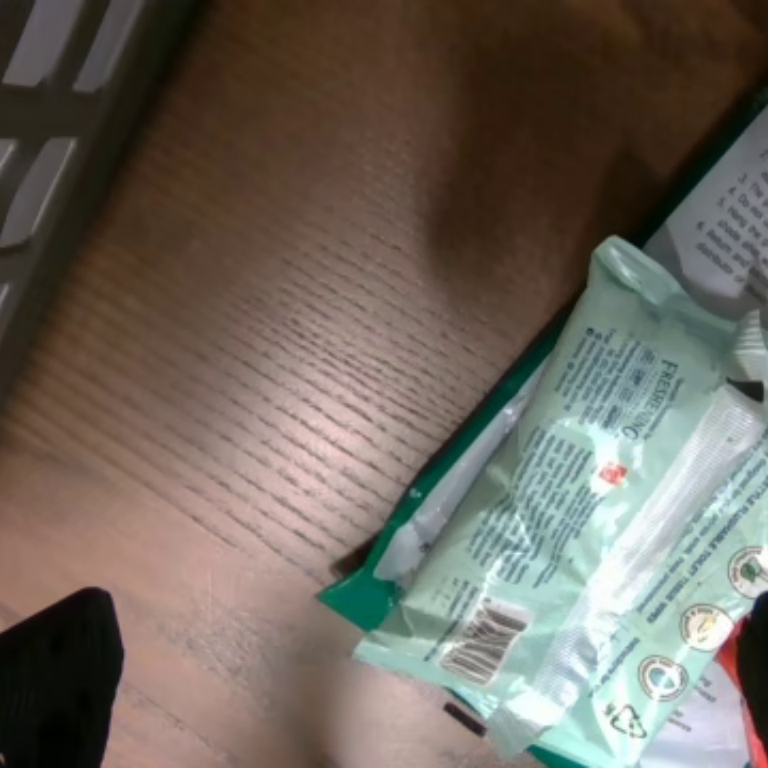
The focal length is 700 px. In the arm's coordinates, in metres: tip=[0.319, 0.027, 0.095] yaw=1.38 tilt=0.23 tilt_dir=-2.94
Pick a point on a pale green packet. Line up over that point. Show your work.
Pale green packet: pixel (666, 481)
Where the gripper would land: (454, 410)
Error right in the picture ≈ 0.052 m
Error up in the picture ≈ -0.005 m
Picture right, in the arm's axes = (cos(yaw), sin(yaw)) = (cos(1.38), sin(1.38)) = (0.190, 0.982)
Picture up, in the arm's axes = (-sin(yaw), cos(yaw)) = (-0.982, 0.190)
Move = error right × picture right + error up × picture up = 0.052 × (0.190, 0.982) + (-0.005) × (-0.982, 0.190) = (0.015, 0.050) m
New position = tip + move = (0.319, 0.027) + (0.015, 0.050) = (0.334, 0.077) m
Length of the move = √(0.015² + 0.050²) = 0.052 m
Lined up before moving (within 0.02 m)? 0.052 ≥ 0.02, so no
